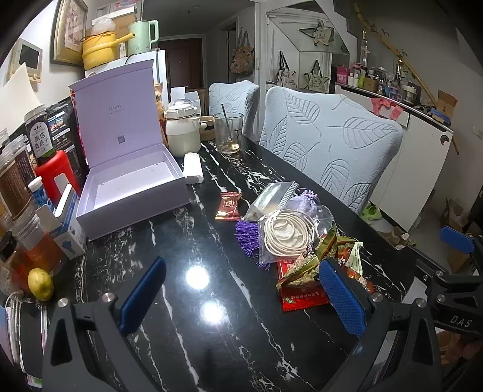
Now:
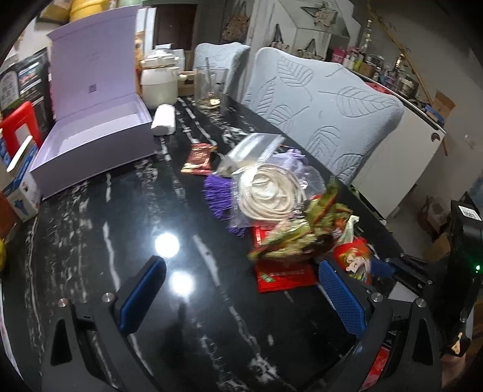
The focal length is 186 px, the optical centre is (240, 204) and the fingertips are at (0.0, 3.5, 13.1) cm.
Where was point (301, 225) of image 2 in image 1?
[313, 259]
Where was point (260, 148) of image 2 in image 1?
[279, 195]
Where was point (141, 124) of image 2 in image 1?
[175, 179]
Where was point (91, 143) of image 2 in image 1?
[132, 196]
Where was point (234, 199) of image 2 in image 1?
[261, 240]
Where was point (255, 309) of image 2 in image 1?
[280, 324]
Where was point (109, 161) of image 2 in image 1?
[149, 211]
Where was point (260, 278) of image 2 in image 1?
[284, 300]
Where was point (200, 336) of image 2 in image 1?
[238, 346]
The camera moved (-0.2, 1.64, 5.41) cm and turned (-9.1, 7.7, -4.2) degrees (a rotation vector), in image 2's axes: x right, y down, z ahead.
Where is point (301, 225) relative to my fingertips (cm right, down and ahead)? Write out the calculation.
Match in image 1: (313, 259)
Lens distortion: too large to triangulate
Depth ~ 14.5 cm
Right of the camera ~ 5.0 cm
Down from the camera ~ 1.8 cm
Offset = (right, down, depth) - fingertips = (5.0, 1.8, 14.5) - (0.0, 3.5, 13.1) = (5.0, -1.7, 1.4) cm
If I closed now, would that point be between the fingertips? no
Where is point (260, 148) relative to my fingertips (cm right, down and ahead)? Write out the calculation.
Match in image 1: (279, 195)
Lens distortion: too large to triangulate
Depth ~ 22.5 cm
Right of the camera ~ 2.6 cm
Down from the camera ~ -7.0 cm
Offset = (right, down, depth) - fingertips = (2.6, -7.0, 22.5) - (0.0, 3.5, 13.1) = (2.6, -10.5, 9.4) cm
If I closed now, would that point be between the fingertips? no
